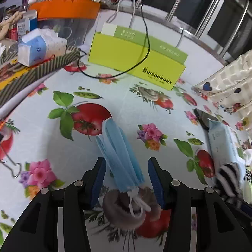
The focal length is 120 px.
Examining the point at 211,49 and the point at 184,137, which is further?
the point at 211,49

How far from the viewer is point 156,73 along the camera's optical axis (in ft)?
1.03

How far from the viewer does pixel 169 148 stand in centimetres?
19.4

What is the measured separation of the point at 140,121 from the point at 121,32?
0.778ft

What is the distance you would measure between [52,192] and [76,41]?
0.53 m

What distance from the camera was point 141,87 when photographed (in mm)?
293

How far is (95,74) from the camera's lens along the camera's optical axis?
268mm

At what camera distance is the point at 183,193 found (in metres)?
0.06

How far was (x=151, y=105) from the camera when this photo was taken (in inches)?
10.08

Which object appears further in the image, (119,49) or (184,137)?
(119,49)

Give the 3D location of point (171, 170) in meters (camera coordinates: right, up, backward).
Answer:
(0.071, -0.069, -0.167)

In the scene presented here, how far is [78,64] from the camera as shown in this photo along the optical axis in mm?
265

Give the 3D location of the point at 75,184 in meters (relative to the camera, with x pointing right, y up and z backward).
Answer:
(-0.036, -0.041, -0.073)

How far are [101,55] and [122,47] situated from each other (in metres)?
0.06

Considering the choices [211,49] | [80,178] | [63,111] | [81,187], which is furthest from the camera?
[211,49]

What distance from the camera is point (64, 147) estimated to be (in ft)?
0.45

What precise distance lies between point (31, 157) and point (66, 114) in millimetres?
86
